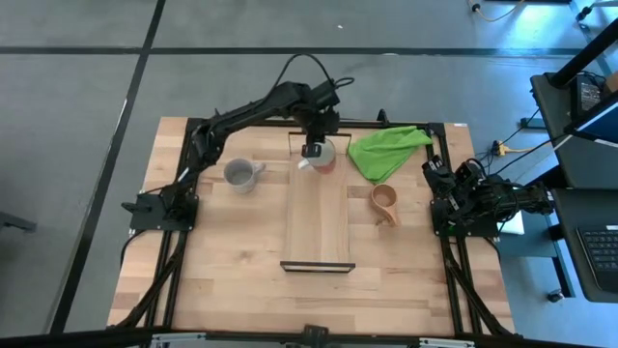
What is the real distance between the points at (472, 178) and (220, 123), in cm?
62.2
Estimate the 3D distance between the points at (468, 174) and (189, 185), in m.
0.745
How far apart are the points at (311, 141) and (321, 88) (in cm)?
16.4
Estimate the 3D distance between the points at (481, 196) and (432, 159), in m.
0.155
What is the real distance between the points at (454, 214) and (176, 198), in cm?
75.6
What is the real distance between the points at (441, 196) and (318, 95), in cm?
40.0
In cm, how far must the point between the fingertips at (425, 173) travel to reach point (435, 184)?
4.1
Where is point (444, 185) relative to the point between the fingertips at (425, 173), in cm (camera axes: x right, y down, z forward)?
5.0, 2.9, 0.6
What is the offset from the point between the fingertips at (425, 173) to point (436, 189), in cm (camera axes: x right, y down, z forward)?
3.6, 4.1, 1.9
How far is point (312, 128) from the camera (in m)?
0.855
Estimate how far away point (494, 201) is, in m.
0.860
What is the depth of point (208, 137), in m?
0.782
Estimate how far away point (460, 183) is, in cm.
77.8
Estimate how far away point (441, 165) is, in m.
0.830
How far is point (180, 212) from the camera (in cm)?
95.1
